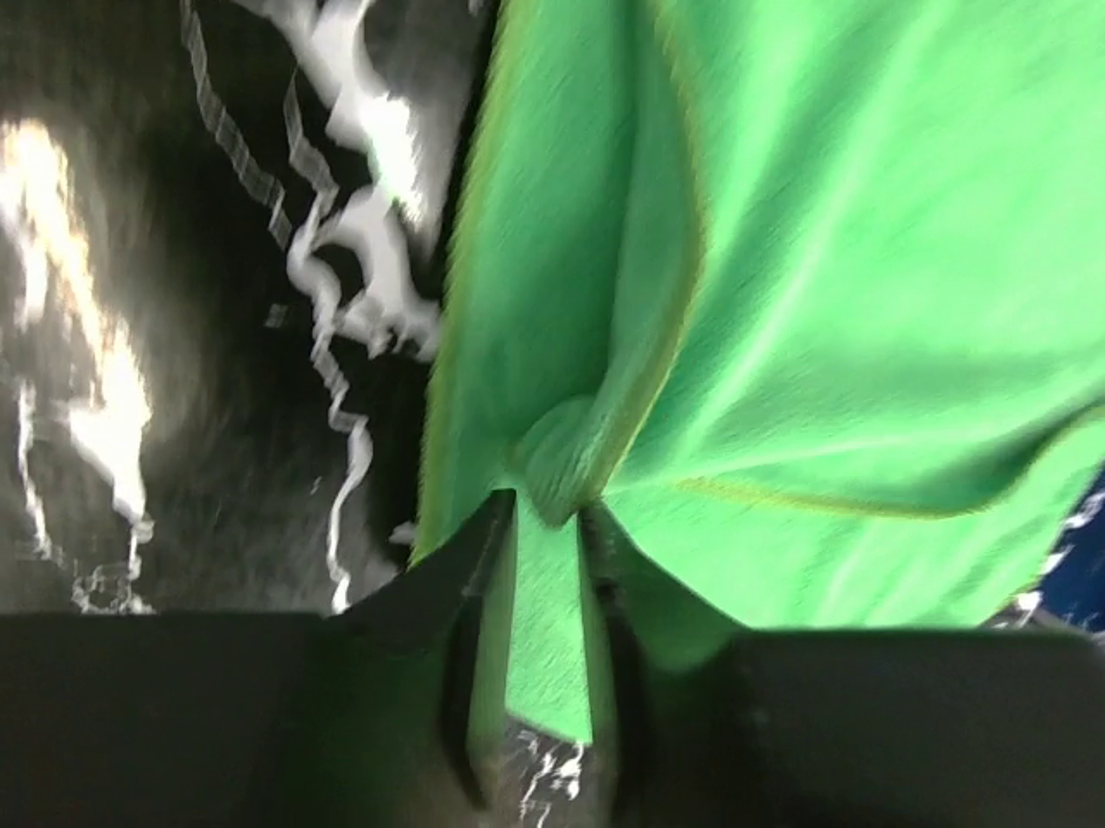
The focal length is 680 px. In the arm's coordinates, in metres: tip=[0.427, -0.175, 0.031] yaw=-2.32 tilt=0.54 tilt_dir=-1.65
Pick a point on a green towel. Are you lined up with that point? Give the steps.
Green towel: pixel (777, 301)
Where the gripper would land: (546, 507)
Gap right in the image ≈ 0.053 m
Gap up in the image ≈ 0.041 m
Image right, in the arm's axes = (cos(yaw), sin(yaw)) = (cos(-2.32), sin(-2.32)) = (-0.681, -0.732)
Image up, in the arm's axes = (-sin(yaw), cos(yaw)) = (0.732, -0.681)
Move = gap right · image right + gap up · image up = 0.053 · (-0.681, -0.732) + 0.041 · (0.732, -0.681) = (-0.006, -0.067) m
Goal = tip + move = (0.427, -0.175) + (-0.006, -0.067) = (0.421, -0.242) m
Length of the move = √((-0.006)² + (-0.067)²) = 0.067 m
Lined up (within 0.02 m)? 0.067 ≥ 0.02, so no
